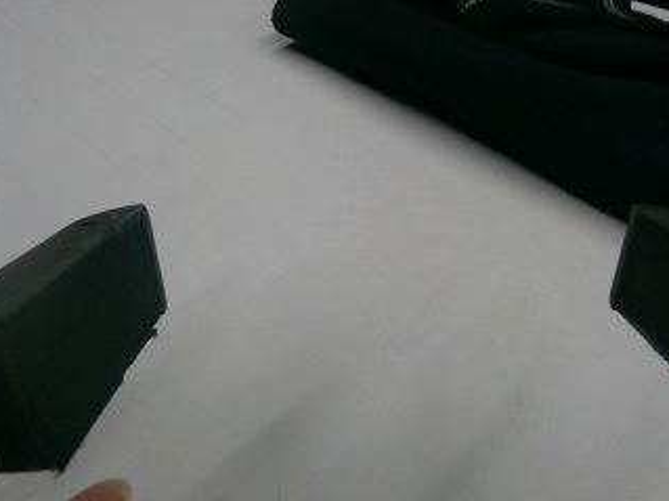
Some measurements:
<question>depth from camera for point (101,68)
a) 122 millimeters
b) 983 millimeters
c) 490 millimeters
d) 244 millimeters</question>
<answer>d)</answer>
<question>If I'm looking through this camera, how far away is point (70,214)?
a) 167 millimeters
b) 89 millimeters</question>
<answer>a)</answer>
<question>Between point (225,93) and point (166,139), which is nearer the lens?
a) point (225,93)
b) point (166,139)</question>
<answer>b)</answer>
